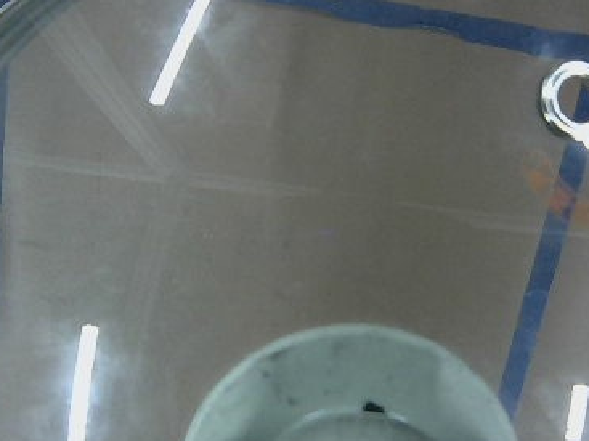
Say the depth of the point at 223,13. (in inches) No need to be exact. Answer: 12 inches
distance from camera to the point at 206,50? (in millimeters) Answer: 303 millimeters
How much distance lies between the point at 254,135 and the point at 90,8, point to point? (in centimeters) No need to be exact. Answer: 8 centimeters
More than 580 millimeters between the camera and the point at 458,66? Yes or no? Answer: No
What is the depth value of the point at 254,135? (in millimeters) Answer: 306 millimeters
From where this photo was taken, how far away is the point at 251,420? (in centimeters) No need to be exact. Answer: 15 centimeters
